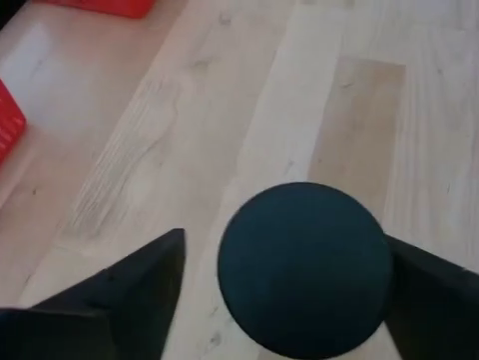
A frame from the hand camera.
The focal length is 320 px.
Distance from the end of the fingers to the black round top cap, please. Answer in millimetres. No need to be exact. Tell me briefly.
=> The fingertips are 29 mm from the black round top cap.
